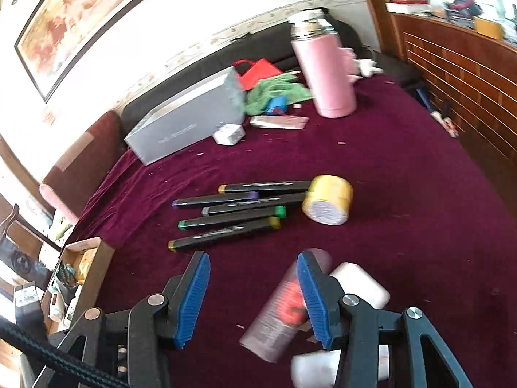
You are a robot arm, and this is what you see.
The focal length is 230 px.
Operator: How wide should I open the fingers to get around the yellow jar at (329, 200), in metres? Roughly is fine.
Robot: ~0.04 metres
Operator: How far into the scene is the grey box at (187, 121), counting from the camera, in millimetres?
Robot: ~442 millimetres
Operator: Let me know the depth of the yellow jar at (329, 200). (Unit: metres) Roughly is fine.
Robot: ~0.19 metres
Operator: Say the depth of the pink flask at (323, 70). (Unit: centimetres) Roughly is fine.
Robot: ~28 centimetres
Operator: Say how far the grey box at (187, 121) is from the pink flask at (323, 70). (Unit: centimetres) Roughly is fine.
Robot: ~29 centimetres
